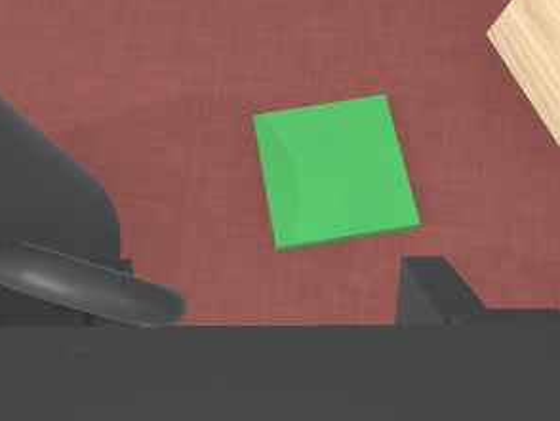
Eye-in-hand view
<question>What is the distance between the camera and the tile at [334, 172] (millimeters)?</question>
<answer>165 millimeters</answer>
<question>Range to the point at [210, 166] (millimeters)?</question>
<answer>174 millimeters</answer>
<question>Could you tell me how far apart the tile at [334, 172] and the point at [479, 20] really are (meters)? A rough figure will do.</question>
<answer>0.10 meters</answer>
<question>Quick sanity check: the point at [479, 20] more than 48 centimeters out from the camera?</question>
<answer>no</answer>
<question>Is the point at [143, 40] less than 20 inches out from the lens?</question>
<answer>yes</answer>
